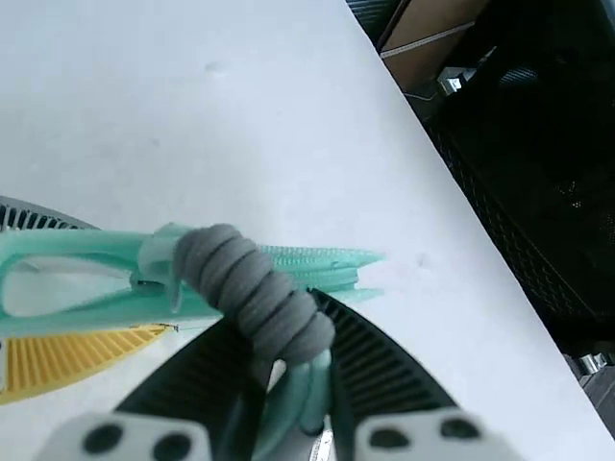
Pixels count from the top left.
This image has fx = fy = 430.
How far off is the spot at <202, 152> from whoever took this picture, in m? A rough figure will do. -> 0.37
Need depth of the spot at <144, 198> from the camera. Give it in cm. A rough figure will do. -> 34
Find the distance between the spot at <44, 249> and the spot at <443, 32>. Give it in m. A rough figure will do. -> 1.34
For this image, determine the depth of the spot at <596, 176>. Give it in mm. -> 507
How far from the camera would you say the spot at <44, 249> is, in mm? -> 118
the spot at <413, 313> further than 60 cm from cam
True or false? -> False.
